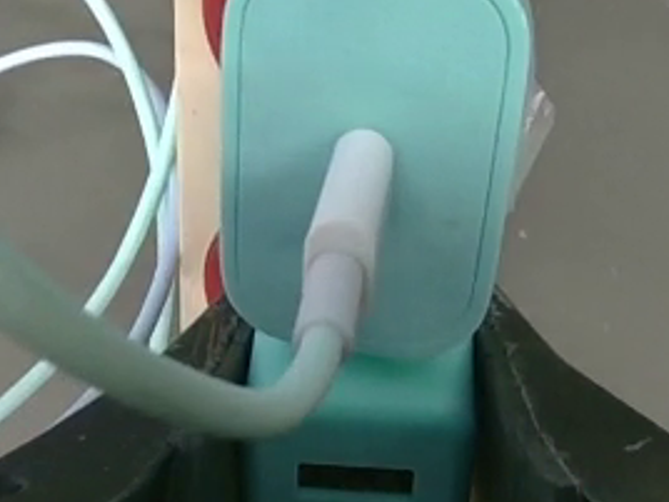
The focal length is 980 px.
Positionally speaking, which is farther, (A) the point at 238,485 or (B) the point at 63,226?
(B) the point at 63,226

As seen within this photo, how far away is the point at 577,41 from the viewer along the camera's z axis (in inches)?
8.08

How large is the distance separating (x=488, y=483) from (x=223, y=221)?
0.044 meters

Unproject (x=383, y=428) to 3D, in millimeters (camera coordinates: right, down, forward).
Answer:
(5, 20, 110)

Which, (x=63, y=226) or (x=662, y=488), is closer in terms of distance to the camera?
(x=662, y=488)

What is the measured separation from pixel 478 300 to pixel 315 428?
23 millimetres

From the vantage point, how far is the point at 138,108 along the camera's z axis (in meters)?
0.235

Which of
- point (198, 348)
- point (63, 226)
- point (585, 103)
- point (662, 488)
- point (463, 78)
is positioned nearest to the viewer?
point (662, 488)

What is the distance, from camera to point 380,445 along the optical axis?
0.111m

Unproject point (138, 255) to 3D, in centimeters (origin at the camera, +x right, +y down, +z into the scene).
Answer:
(-4.9, 0.1, 24.4)

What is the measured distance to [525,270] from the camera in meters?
0.215

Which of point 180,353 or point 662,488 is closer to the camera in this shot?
point 662,488

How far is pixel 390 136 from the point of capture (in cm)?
9.8

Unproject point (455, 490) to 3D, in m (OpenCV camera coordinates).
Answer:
(0.014, 0.027, 0.113)

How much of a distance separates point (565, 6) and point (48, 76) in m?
0.131

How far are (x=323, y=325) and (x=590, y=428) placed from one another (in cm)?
2.6

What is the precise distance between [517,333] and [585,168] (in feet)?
0.321

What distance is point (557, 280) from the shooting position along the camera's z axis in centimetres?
21.3

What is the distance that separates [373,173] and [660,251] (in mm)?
127

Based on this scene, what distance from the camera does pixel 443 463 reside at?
0.367 feet

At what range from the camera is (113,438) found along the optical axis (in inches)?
3.53

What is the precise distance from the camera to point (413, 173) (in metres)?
0.100

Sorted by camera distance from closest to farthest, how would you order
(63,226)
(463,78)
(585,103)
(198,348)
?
(463,78)
(198,348)
(585,103)
(63,226)
